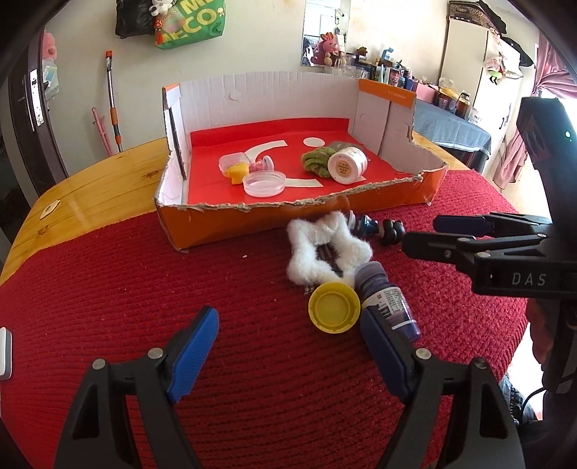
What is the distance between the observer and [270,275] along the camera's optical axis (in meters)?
0.152

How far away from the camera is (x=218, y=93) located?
0.239 metres

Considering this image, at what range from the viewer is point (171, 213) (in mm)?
129

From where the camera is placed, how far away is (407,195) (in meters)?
0.195

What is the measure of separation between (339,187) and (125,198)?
0.847 ft

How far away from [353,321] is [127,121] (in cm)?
137.5

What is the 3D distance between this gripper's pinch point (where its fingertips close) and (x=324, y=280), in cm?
2.9

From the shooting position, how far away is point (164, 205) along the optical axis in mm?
124

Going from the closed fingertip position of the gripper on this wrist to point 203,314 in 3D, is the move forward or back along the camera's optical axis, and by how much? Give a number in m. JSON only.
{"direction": "back", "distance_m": 0.032}

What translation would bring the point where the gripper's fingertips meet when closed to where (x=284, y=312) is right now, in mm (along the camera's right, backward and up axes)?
(-3, -4, -4)

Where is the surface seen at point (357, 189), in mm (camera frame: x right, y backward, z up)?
(47, -142, 42)

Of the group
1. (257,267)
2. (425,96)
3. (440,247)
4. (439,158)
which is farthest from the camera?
(425,96)

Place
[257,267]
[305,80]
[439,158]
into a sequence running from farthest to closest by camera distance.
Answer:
[305,80], [439,158], [257,267]

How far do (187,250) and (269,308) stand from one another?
8.1 centimetres

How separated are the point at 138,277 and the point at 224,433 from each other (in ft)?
0.416

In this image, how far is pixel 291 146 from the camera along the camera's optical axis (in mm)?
293

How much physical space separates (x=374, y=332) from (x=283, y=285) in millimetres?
73

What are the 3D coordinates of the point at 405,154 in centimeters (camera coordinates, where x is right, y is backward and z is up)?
(15.4, -24.3, 12.6)

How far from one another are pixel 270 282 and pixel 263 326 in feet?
0.106

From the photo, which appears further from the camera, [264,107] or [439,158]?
[264,107]

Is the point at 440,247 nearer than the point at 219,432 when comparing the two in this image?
No

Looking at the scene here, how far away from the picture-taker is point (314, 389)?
10.4cm

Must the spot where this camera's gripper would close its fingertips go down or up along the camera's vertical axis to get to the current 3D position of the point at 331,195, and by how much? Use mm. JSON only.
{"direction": "up", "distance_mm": 71}

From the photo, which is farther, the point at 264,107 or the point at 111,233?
the point at 264,107

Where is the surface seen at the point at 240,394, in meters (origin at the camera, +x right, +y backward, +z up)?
(-0.026, -0.100, -0.079)

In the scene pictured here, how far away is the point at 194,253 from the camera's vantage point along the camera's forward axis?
161mm

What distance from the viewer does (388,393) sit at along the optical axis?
0.100m
